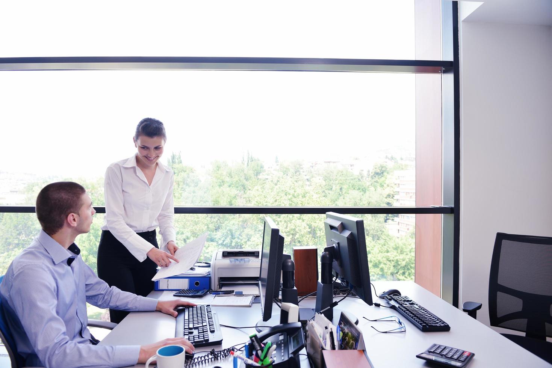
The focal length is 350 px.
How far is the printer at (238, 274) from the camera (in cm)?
210.0
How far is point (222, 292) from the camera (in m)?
2.004
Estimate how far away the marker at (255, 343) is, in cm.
112.0
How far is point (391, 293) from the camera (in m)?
1.966
